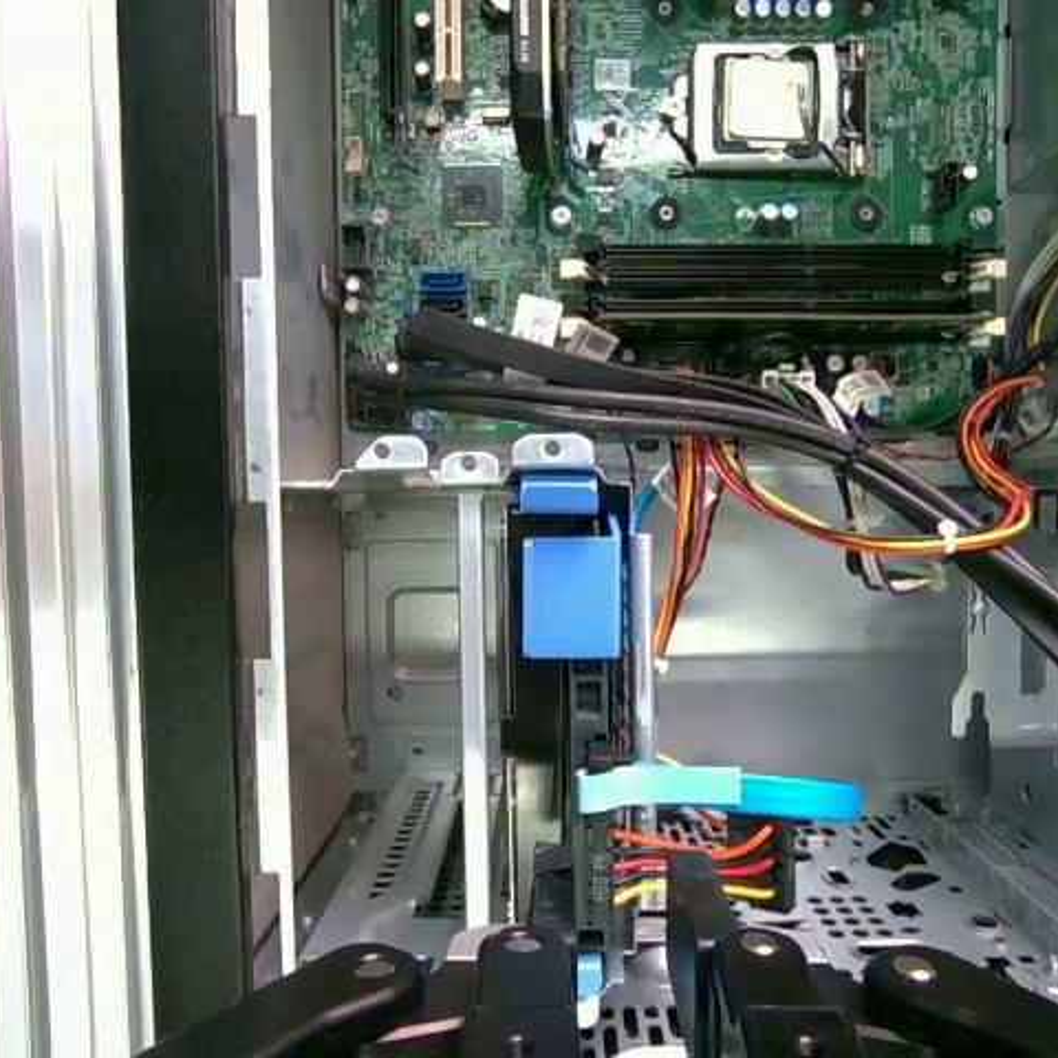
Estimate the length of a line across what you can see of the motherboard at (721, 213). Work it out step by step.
Actual span ≈ 24.3 cm
Opposite edges: (340, 213), (997, 213)
Span in pixels = 997 − 340 = 657 px
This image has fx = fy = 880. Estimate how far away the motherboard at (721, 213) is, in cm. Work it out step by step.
Depth = focal length × actual span / span in pixels = 880 × 24.3 / 657 = 32.5 cm
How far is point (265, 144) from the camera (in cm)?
17.1
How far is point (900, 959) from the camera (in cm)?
10.6
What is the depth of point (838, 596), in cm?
34.6
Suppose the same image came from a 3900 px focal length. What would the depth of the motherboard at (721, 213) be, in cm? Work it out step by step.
Depth = focal length × actual span / span in pixels = 3900 × 24.3 / 657 = 144.2 cm
